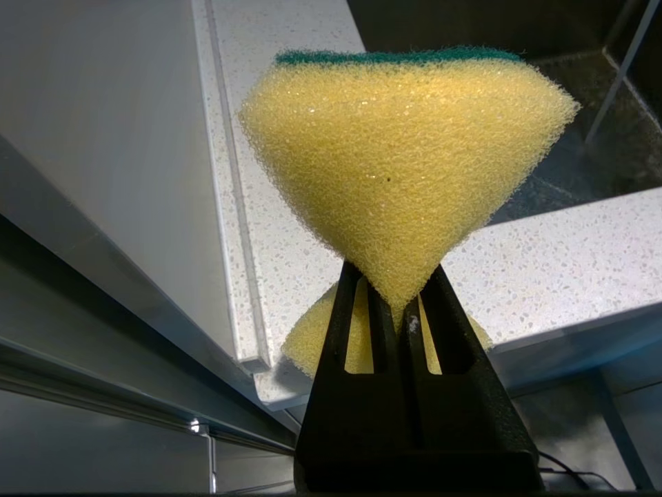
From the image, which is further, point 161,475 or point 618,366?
point 618,366

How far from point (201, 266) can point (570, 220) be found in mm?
306

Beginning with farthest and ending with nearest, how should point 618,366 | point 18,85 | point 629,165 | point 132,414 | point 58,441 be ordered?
point 618,366 → point 629,165 → point 132,414 → point 58,441 → point 18,85

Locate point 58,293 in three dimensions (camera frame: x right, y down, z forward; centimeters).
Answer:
(-10.9, 1.8, 18.3)

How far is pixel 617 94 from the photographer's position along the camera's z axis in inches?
28.49

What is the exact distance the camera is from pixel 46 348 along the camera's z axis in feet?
0.551

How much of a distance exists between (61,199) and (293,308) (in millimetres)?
239

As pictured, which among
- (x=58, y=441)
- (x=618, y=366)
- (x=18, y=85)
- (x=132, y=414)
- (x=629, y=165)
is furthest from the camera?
(x=618, y=366)

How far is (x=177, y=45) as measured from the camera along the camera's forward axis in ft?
1.098

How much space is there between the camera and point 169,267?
200 mm

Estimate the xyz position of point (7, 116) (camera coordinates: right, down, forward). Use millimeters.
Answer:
(-74, -30, 106)

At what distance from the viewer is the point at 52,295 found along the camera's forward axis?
0.179m

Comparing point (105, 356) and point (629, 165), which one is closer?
point (105, 356)

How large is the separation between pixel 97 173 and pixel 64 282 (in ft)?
0.214

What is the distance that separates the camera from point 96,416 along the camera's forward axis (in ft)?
0.702

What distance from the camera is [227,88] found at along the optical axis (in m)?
0.452

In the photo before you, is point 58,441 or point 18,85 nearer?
point 18,85

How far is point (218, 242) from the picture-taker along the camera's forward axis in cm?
32.4

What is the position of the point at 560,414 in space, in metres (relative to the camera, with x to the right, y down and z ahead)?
(0.579, 0.419, 1.096)

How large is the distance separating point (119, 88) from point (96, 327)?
4.11 inches

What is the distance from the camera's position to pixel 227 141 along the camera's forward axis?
0.382 meters

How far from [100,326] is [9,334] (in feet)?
0.199

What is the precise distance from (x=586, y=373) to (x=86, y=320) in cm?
120.9
